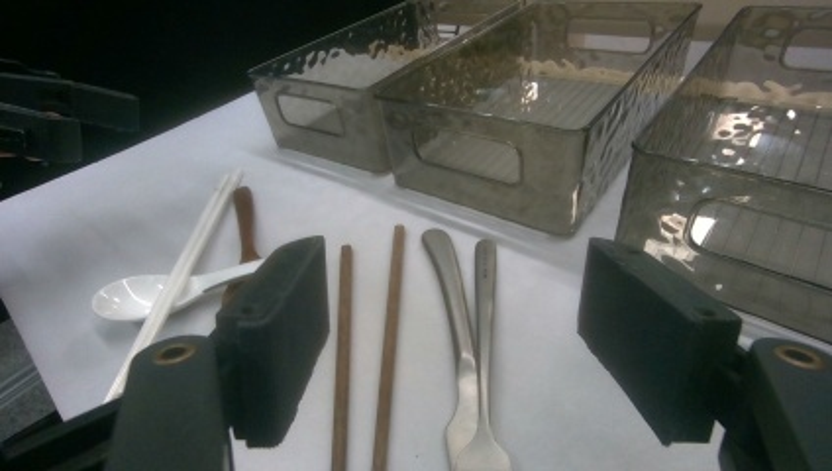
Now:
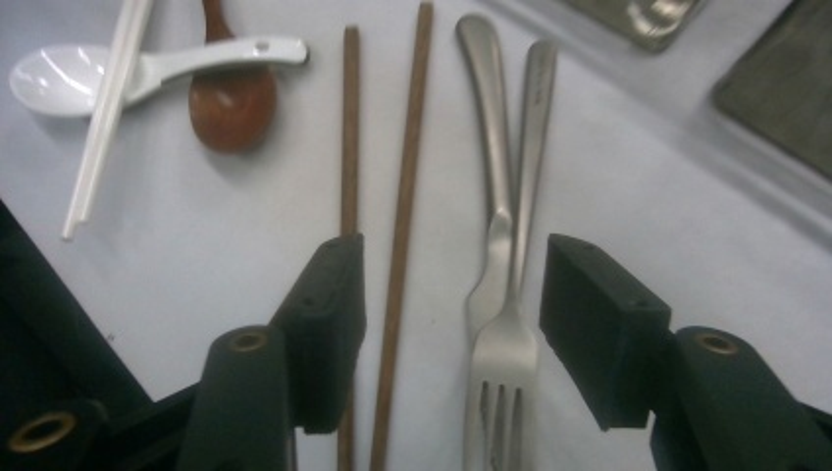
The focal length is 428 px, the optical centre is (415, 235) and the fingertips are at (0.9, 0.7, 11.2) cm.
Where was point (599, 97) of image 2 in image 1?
[531, 269]
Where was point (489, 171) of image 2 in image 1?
[453, 326]
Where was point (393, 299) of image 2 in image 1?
[379, 439]
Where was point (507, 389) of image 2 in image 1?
out of view
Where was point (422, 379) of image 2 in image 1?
out of view
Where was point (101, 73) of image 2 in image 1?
[160, 288]
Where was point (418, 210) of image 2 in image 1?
[399, 364]
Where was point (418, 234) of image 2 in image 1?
[400, 382]
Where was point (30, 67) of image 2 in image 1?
[111, 289]
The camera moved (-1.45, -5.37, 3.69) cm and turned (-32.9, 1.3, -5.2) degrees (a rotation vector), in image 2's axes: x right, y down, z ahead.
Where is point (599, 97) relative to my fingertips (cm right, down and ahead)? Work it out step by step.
In image 1: (531, 269)
Lens distortion: small
Without the rotation = (531, 269) rotated by (32.9, -1.3, 5.2) degrees = (542, 17)
Parallax in y = 17 - 97 = -80 px
Pixels from centre = 17 - 235 = -218 px
Depth = (focal length × move down - pixels from centre × move ahead) / parallax = (428 × (-5.37) - (-218) × 3.69) / (-80) = (-2298.36 - (-804.42)) / (-80) = -1493.94 / (-80) = 18.7 cm
Right of the camera = (x - centre x) × depth / focal length = (599 - 415) × 18.7 / 428 = 8.0 cm
Down from the camera = (y - centre y) × depth / focal length = (97 - 235) × 18.7 / 428 = -6.0 cm
From the fingertips = (right, down, depth) - fingertips = (8.0, -6.0, 18.7) - (0.9, 0.7, 11.2) = (7.1, -6.7, 7.5) cm
Between the fingers? no
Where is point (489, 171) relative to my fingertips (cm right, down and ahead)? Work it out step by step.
In image 1: (453, 326)
Lens distortion: small
Without the rotation = (453, 326) rotated by (32.9, -1.3, 5.2) degrees = (447, 75)
Parallax in y = 75 - 171 = -96 px
Pixels from centre = 75 - 235 = -160 px
Depth = (focal length × move down - pixels from centre × move ahead) / parallax = (428 × (-5.37) - (-160) × 3.69) / (-96) = (-2298.36 - (-590.4)) / (-96) = -1707.96 / (-96) = 17.8 cm
Right of the camera = (x - centre x) × depth / focal length = (489 - 415) × 17.8 / 428 = 3.1 cm
Down from the camera = (y - centre y) × depth / focal length = (171 - 235) × 17.8 / 428 = -2.7 cm
From the fingertips = (right, down, depth) - fingertips = (3.1, -2.7, 17.8) - (0.9, 0.7, 11.2) = (2.2, -3.4, 6.6) cm
Between the fingers? no
